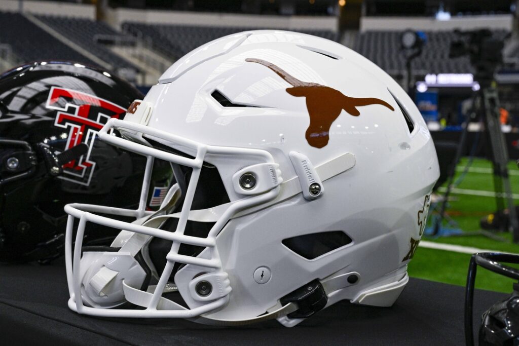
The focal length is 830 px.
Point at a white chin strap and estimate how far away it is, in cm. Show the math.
Pixel: (207, 215)
Edges: (105, 294), (354, 163)
Size in pixels = sqrt((354 - 105)^2 + (294 - 163)^2) = 281 px
Real size: about 23.8 cm
Depth = focal length * real size / size in pixels = 830 * 23.8 / 281 = 70.3 cm
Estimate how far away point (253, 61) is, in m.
0.711
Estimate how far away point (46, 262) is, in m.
0.881
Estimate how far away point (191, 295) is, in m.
0.683
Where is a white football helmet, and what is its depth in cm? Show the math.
Pixel: (262, 189)
Edges: (68, 279), (418, 113)
Size in pixels = sqrt((418 - 68)^2 + (279 - 113)^2) = 387 px
Real size: about 32.7 cm
Depth = focal length * real size / size in pixels = 830 * 32.7 / 387 = 70.1 cm
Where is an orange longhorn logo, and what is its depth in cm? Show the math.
Pixel: (321, 104)
Edges: (245, 60), (393, 110)
Size in pixels = sqrt((393 - 245)^2 + (110 - 60)^2) = 156 px
Real size: about 13.2 cm
Depth = focal length * real size / size in pixels = 830 * 13.2 / 156 = 70.2 cm
